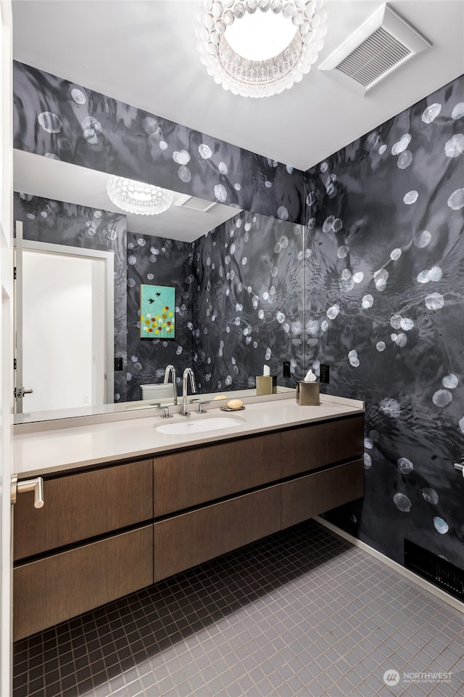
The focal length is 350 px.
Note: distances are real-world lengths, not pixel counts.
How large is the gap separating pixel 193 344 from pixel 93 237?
2.54 feet

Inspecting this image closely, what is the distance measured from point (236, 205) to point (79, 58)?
40.9 inches

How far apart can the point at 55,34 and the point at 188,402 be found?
1.77 metres

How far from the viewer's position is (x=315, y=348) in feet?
8.08

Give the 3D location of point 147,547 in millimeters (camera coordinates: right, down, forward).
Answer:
(-327, 767, 1359)

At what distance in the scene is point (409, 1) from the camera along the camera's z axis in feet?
4.24

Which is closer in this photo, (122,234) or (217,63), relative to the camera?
(217,63)

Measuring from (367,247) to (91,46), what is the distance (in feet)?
5.46

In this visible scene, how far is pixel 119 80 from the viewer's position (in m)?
1.65

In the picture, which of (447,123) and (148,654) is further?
(447,123)

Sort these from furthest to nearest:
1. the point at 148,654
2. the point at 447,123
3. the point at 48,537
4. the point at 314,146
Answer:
the point at 314,146
the point at 447,123
the point at 148,654
the point at 48,537

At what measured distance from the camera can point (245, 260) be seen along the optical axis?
7.57ft

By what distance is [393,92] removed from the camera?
5.70 feet

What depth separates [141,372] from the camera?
6.27ft

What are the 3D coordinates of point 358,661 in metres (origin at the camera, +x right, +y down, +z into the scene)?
(0.50, 1.24, 1.40)

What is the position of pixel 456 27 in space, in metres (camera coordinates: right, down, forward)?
(0.89, -1.27, 1.39)

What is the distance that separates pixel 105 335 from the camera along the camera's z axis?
1.81 m

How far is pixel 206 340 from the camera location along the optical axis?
2109 millimetres

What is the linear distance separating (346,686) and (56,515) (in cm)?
124

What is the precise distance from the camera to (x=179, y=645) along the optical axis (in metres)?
1.47

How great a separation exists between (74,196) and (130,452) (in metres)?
1.24

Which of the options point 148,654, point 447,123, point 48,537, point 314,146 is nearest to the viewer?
point 48,537

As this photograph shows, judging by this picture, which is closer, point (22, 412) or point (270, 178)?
point (22, 412)
